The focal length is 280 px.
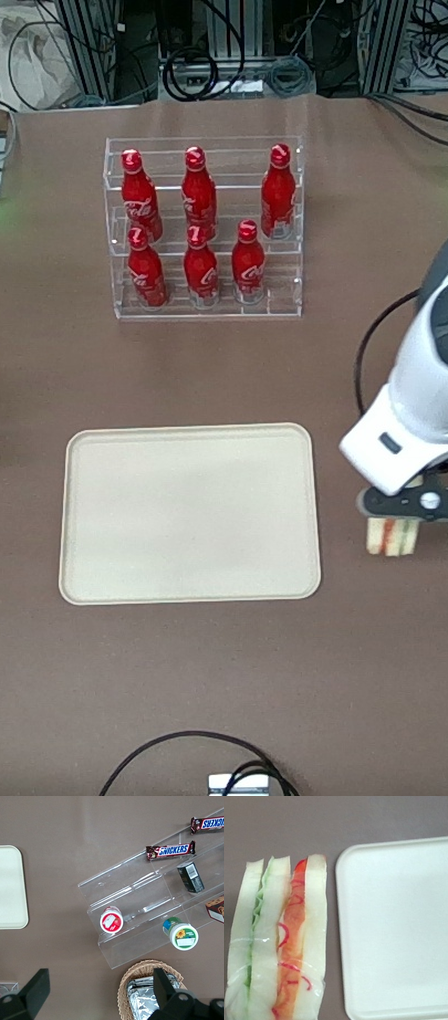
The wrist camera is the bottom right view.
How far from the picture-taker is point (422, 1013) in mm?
437

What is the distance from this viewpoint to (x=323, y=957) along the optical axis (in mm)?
143

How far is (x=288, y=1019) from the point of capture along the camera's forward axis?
119 mm

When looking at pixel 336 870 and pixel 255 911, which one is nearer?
pixel 255 911

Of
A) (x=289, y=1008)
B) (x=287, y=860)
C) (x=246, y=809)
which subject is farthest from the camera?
(x=246, y=809)

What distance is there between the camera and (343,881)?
0.40 metres

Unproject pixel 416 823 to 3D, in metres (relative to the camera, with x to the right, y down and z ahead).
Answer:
(0.109, -0.115, 0.409)

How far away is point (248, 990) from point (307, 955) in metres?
0.03

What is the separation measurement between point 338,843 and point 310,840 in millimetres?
39

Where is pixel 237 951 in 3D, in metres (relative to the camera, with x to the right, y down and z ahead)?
(-0.050, 0.022, 0.137)

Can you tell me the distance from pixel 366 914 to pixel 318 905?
0.26 m

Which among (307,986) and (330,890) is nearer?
(307,986)

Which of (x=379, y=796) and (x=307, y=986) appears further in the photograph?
(x=379, y=796)

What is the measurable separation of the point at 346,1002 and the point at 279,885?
301 mm

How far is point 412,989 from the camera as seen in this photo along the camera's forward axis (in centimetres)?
43.1

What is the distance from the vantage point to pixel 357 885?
405mm

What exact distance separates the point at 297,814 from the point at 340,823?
0.06 m

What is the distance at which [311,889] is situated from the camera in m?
0.17

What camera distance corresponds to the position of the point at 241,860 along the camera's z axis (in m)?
0.39

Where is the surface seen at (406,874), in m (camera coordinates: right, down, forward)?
(0.097, -0.046, 0.413)

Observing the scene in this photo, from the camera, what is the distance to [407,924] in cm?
42.0

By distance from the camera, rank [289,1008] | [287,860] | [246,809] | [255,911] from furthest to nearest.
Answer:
[246,809] > [287,860] > [255,911] > [289,1008]

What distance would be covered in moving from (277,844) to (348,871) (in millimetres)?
106
